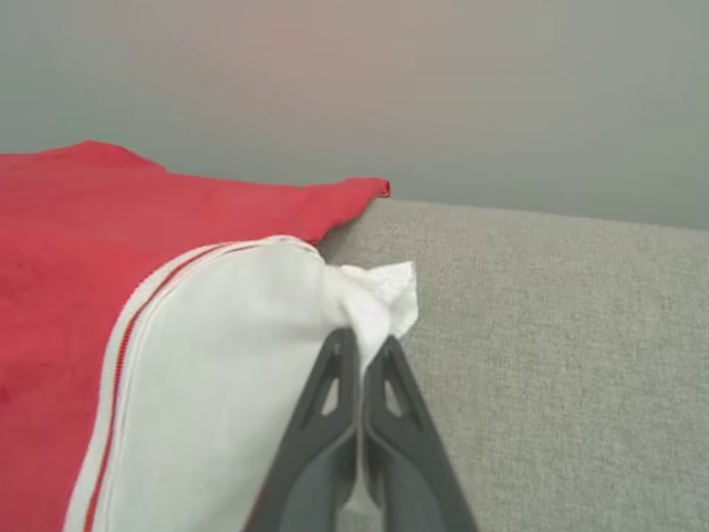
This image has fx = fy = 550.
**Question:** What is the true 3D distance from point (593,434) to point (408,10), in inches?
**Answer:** 14.5 inches or so.

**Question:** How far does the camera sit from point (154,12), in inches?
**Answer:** It's roughly 20.7 inches from the lens.

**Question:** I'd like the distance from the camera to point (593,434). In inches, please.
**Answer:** It's 8.8 inches away.

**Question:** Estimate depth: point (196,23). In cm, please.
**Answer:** That's 52.1 centimetres.

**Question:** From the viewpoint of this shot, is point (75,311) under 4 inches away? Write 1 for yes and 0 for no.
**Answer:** 0

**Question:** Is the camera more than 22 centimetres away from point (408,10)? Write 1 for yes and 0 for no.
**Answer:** 1

